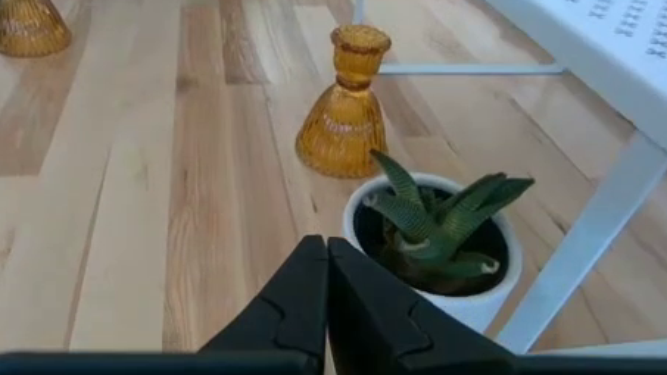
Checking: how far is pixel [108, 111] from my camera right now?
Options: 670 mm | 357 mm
357 mm
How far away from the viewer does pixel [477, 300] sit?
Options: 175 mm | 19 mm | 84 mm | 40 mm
175 mm
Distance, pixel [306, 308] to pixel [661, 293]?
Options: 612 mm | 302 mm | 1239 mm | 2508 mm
302 mm
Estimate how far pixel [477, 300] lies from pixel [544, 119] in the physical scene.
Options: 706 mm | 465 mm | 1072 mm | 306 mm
306 mm
